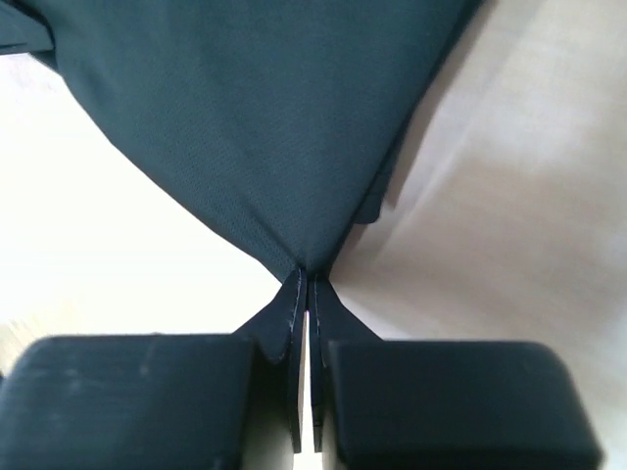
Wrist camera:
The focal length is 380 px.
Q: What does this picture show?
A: It shows a gripper with its fingertips at the corner of a dark cloth over a light-coloured surface.
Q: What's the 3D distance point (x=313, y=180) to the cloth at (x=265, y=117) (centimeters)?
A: Roughly 3.1 cm.
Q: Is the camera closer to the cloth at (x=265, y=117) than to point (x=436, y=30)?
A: Nope.
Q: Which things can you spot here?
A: A dark piece of fabric, two dark gripper fingers and a pale surface are in view.
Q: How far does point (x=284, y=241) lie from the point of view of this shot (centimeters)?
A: Roughly 15.6 cm.
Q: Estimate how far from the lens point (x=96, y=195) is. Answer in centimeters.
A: Roughly 23.8 cm.
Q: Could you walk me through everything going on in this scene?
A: Two dark gripper fingers reach in from the bottom and meet at the tip of a dark, greenish fabric item. The fabric spreads across the top of the view and narrows toward the gripper. Beneath it is a pale surface, very bright on the left and light beige on the right.
